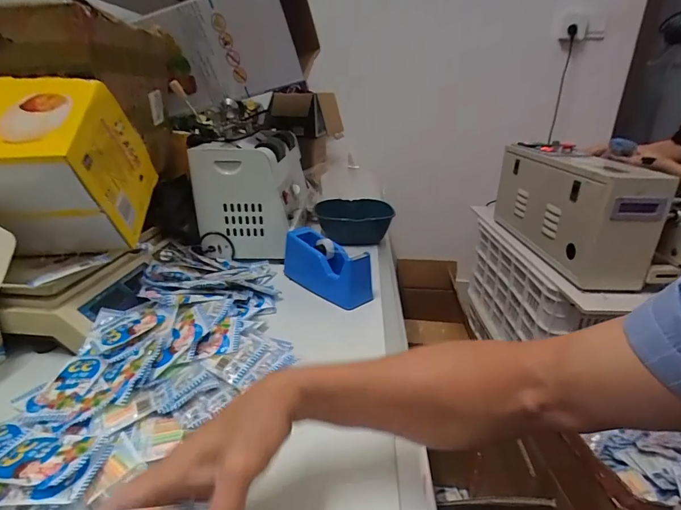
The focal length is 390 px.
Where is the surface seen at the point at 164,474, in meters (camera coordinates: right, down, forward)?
(-0.122, 0.153, 0.269)

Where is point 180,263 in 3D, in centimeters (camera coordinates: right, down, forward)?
(-31.6, 1.6, 76.2)

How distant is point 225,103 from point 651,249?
3.333ft

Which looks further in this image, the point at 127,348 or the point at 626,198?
the point at 626,198

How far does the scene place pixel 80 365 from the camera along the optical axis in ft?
1.644

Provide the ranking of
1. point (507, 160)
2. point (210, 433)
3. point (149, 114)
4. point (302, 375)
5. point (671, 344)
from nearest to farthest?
point (671, 344) → point (210, 433) → point (302, 375) → point (149, 114) → point (507, 160)

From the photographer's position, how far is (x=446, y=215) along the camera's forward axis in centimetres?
186.1

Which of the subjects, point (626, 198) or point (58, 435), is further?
point (626, 198)

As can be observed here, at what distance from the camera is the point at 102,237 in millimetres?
619

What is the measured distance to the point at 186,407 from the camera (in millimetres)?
437

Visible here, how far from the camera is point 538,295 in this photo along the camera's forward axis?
968mm

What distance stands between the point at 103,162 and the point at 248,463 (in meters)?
0.514

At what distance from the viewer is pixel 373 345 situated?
707 millimetres

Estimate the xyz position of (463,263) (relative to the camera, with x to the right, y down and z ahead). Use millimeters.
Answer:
(650, 43, 2032)

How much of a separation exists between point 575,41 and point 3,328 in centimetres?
219.3

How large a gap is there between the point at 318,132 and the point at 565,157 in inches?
33.81

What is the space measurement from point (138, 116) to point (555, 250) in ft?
3.131

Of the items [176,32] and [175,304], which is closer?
[175,304]

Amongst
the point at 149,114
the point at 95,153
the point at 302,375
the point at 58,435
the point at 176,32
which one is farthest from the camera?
the point at 176,32

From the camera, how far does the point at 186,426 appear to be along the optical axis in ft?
1.386

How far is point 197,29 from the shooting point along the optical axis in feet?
2.587

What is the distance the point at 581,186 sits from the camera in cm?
87.4

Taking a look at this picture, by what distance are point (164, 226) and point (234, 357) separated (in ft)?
1.470
